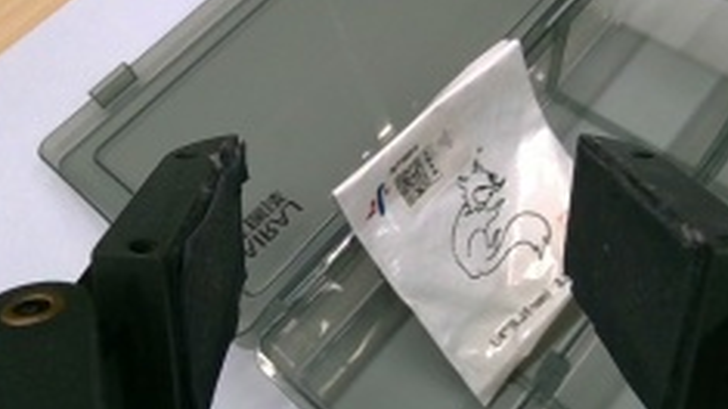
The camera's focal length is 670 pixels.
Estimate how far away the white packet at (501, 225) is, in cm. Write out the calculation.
Real size ≈ 7.5 cm
Edge pixels: (418, 116), (563, 306)
Size in pixels = √((563 − 418)² + (306 − 116)²) = 239 px
Depth = focal length × real size ÷ size in pixels = 670 × 7.5 ÷ 239 = 21.0 cm
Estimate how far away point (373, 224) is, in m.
0.188
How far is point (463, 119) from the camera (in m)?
0.201
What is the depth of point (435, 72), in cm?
26.3
